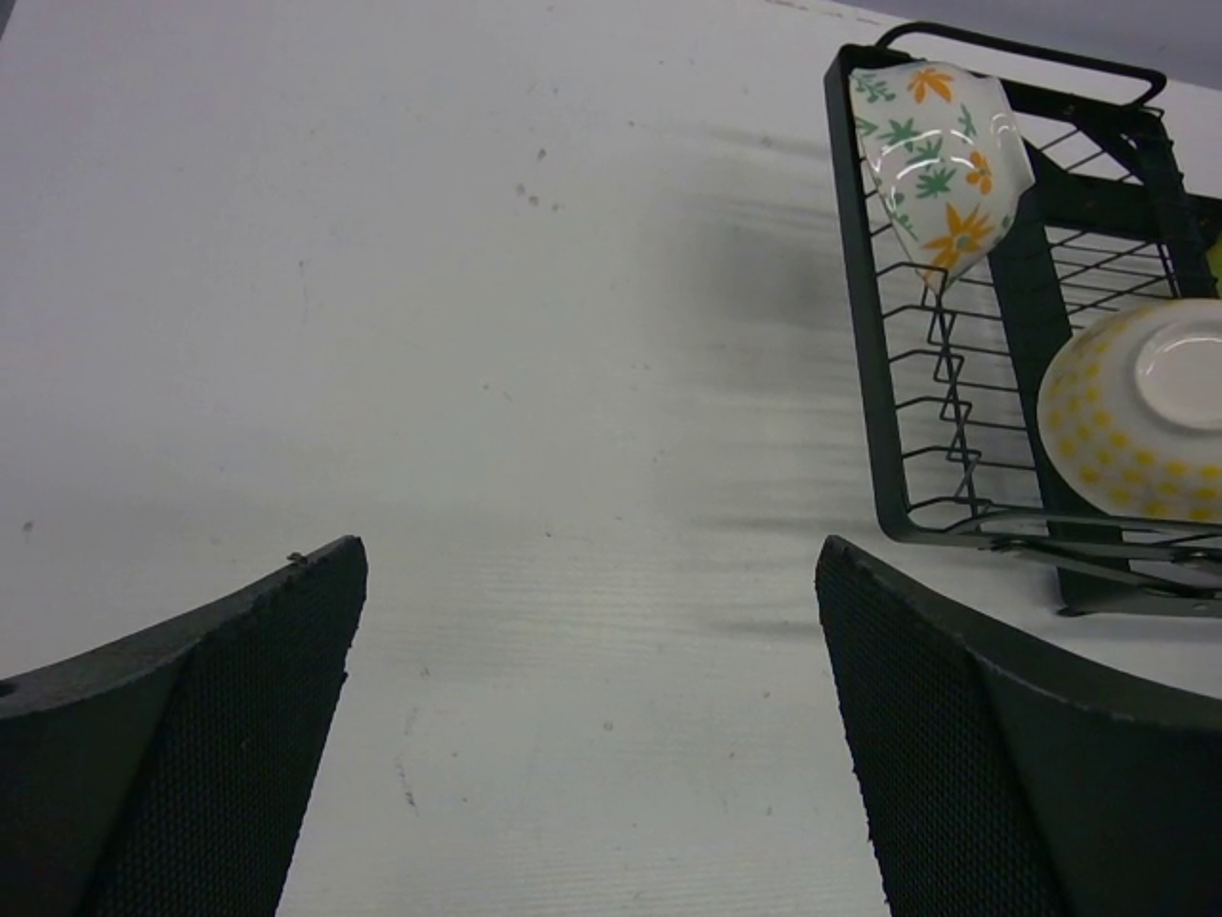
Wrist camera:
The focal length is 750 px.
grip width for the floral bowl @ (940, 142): 70 millimeters.
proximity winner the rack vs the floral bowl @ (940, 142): The floral bowl.
